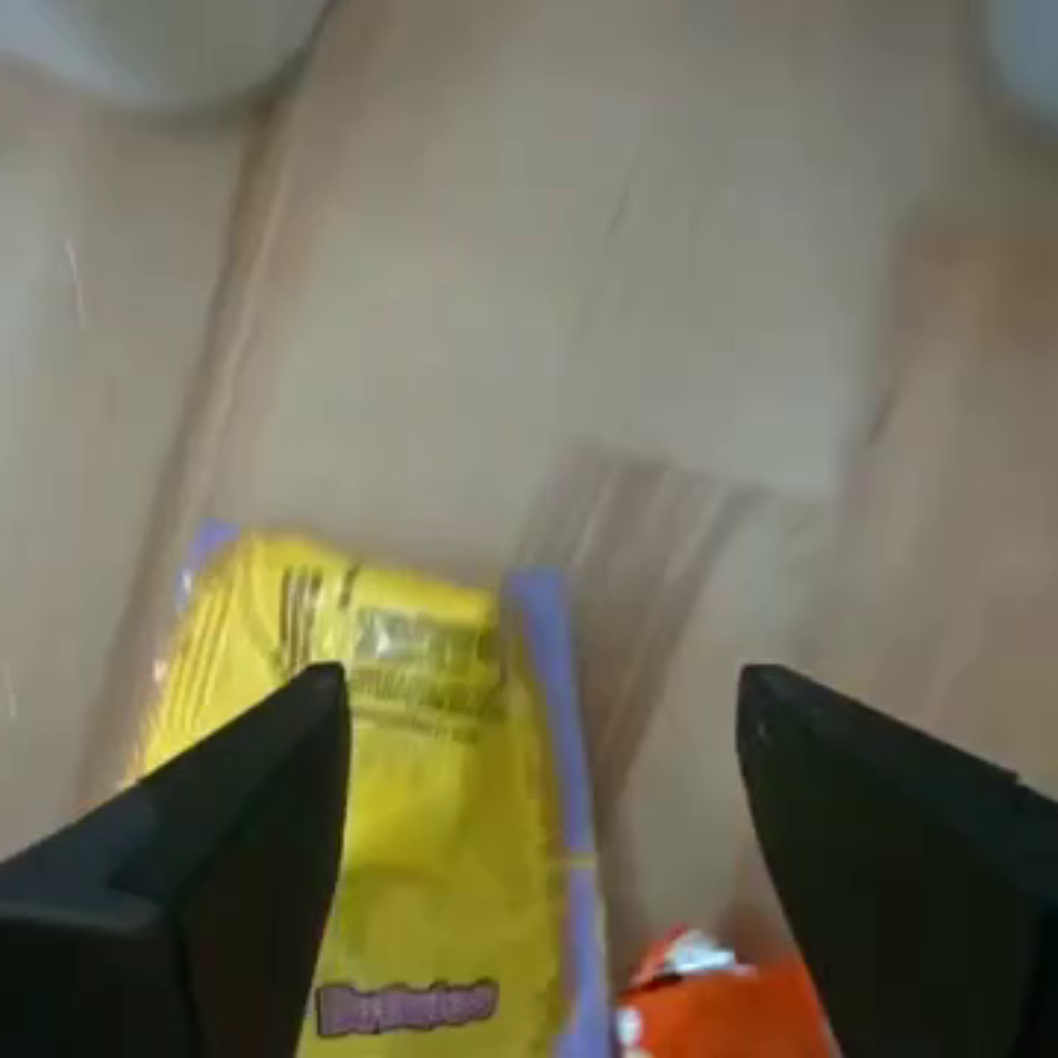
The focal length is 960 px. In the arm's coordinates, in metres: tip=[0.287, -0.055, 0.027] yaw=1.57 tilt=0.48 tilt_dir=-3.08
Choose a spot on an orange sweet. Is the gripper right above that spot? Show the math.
Orange sweet: pixel (703, 1000)
Going straight down, the gripper lands at: (538, 696)
Offset right in the image: about 0.021 m
Offset up in the image: about -0.040 m
Image right, in the arm's axes = (cos(yaw), sin(yaw)) = (cos(1.57), sin(1.57)) = (0.001, 1.000)
Image up, in the arm's axes = (-sin(yaw), cos(yaw)) = (-1.000, 0.001)
Move = offset right * image right + offset up * image up = 0.021 * (0.001, 1.000) + (-0.040) * (-1.000, 0.001) = (0.040, 0.021) m
Goal = tip + move = (0.287, -0.055) + (0.040, 0.021) = (0.327, -0.034) m
Length of the move = sqrt(0.040^2 + 0.021^2) = 0.045 m
Lined up (within 0.02 m)? 0.045 >= 0.02, so no
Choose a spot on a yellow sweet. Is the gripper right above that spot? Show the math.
Yellow sweet: pixel (380, 809)
Going straight down, the gripper lands at: (538, 696)
Offset right in the image: about -0.022 m
Offset up in the image: about -0.015 m
Image right, in the arm's axes = (cos(yaw), sin(yaw)) = (cos(1.57), sin(1.57)) = (0.001, 1.000)
Image up, in the arm's axes = (-sin(yaw), cos(yaw)) = (-1.000, 0.001)
Move = offset right * image right + offset up * image up = -0.022 * (0.001, 1.000) + (-0.015) * (-1.000, 0.001) = (0.015, -0.022) m
Goal = tip + move = (0.287, -0.055) + (0.015, -0.022) = (0.302, -0.077) m
Length of the move = sqrt(0.015^2 + (-0.022)^2) = 0.027 m
Lined up (within 0.02 m)? 0.027 >= 0.02, so no
